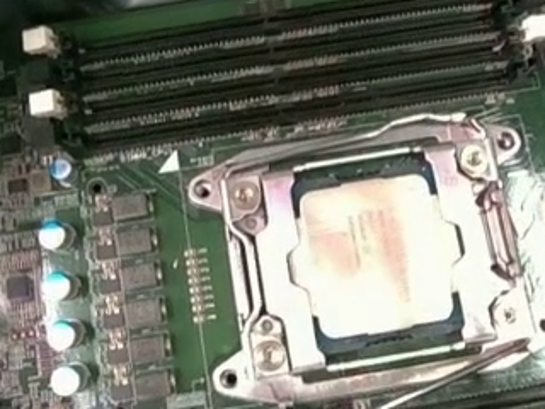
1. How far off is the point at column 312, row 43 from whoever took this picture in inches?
Approx. 8.3 inches
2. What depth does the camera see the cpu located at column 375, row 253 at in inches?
Approx. 7.7 inches
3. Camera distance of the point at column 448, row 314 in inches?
Approx. 7.6 inches
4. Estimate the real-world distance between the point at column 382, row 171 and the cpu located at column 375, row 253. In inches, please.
Approx. 1.0 inches
